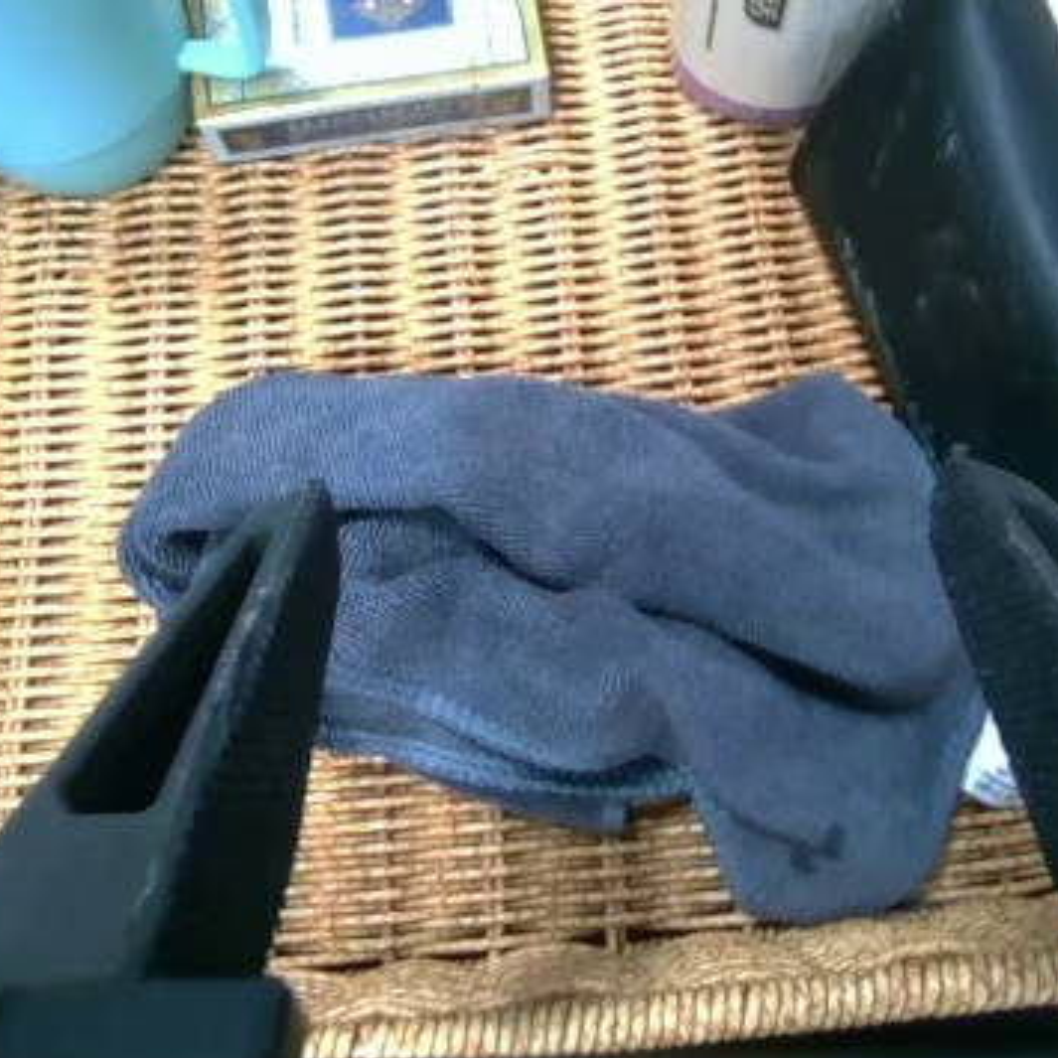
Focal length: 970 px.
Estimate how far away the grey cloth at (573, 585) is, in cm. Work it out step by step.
Actual size ≈ 10.2 cm
Edge pixels: (490, 796), (646, 400)
Size in the image = √((646 - 490)² + (796 - 400)²) = 426 px
Distance = focal length · actual size / size in the image = 970 · 10.2 / 426 = 23.2 cm
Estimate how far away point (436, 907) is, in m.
0.23
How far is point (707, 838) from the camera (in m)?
0.23
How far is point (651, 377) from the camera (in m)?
0.26
